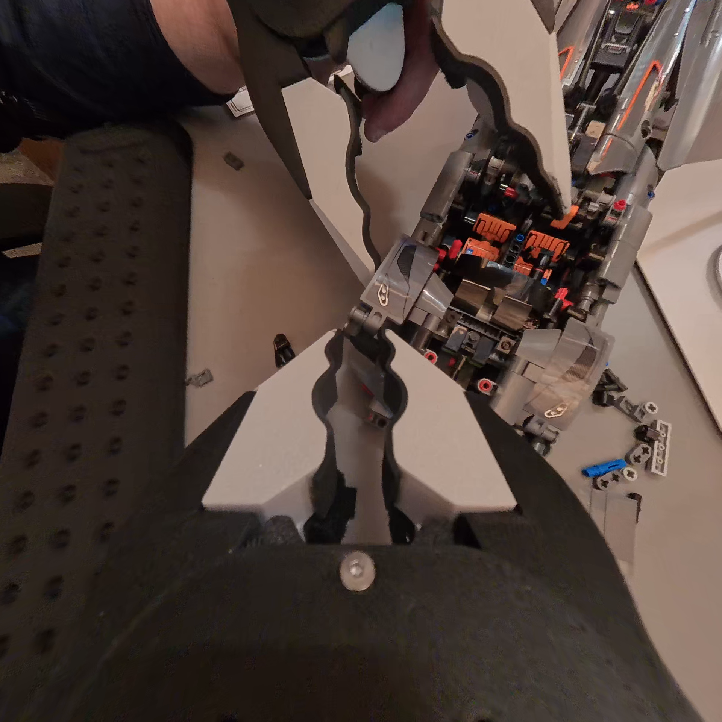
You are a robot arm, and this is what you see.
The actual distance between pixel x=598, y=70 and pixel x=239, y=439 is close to 10.1 in.
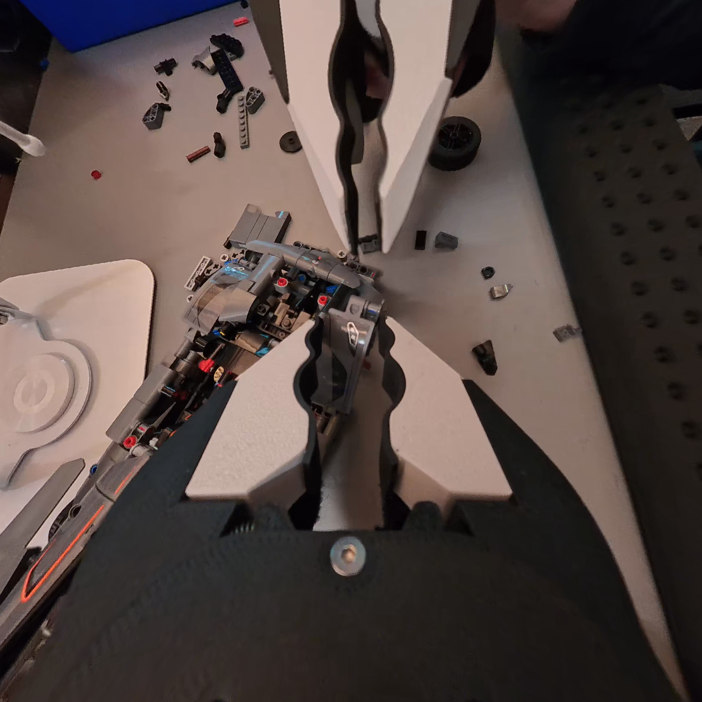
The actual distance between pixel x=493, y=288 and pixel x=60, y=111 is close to 19.6 in.
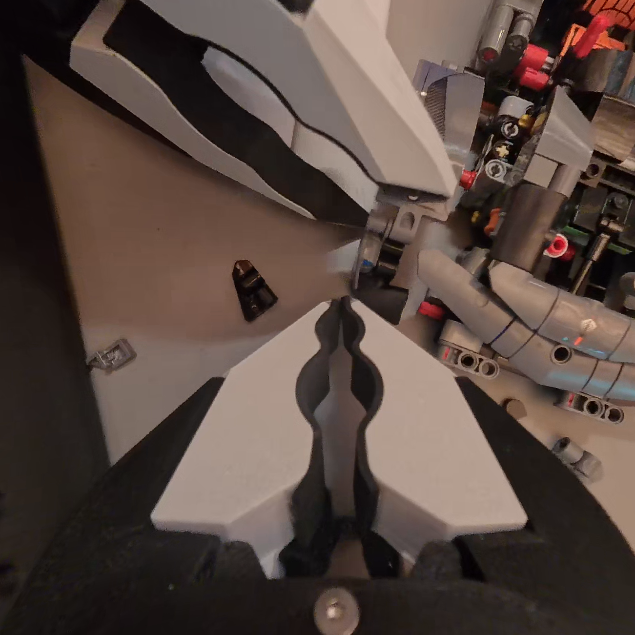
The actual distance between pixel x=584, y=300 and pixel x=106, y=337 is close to 6.5 in.
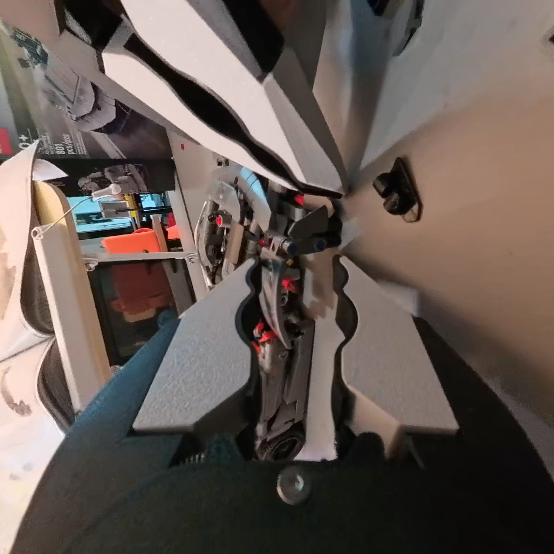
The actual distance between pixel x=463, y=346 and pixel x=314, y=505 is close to 3.2 in.
